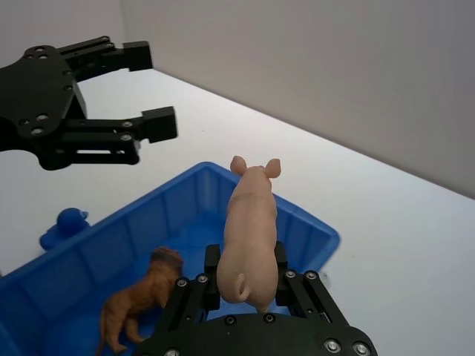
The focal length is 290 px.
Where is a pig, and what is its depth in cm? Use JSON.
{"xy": [248, 274], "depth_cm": 13.8}
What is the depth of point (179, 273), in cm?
28.0
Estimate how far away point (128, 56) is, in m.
0.21
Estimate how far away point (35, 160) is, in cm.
45.3
